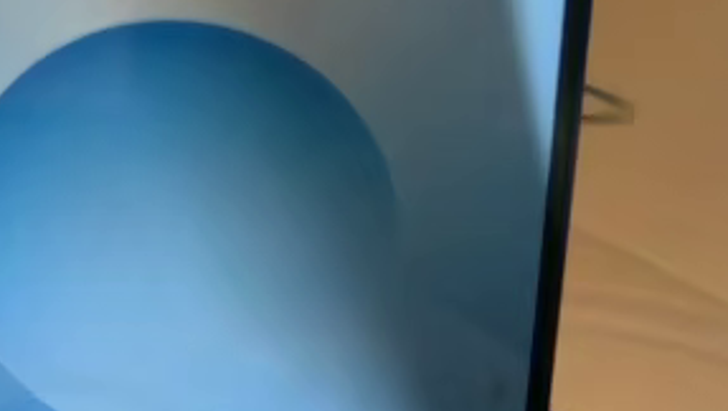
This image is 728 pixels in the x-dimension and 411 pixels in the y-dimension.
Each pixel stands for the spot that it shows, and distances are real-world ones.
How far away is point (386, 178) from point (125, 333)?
0.102ft

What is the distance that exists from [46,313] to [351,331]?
3.1cm

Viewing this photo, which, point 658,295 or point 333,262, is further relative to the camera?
point 658,295

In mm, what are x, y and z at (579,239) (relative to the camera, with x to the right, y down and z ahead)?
(218, 35, 929)

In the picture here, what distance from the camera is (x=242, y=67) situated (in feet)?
0.253

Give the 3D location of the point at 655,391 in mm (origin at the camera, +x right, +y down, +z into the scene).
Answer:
(286, 188, 918)

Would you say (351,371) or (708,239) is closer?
(351,371)

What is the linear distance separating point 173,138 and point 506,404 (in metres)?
0.044

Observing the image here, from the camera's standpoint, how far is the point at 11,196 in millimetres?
77

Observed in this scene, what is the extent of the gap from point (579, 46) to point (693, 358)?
2.911 ft

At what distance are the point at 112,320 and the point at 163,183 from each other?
0.016 meters

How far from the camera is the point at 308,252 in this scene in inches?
3.29

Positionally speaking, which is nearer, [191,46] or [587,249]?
[191,46]

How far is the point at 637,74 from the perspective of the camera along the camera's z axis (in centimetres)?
88.5

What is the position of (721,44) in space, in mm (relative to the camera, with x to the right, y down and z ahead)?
(329, -154, 853)

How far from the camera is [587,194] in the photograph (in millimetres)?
919

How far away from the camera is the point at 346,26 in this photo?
0.254 feet

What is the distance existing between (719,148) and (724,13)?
12.7 centimetres

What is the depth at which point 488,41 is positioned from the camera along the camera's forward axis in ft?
0.261

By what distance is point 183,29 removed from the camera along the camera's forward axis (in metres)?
0.075

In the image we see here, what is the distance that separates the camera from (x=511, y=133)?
0.272 ft
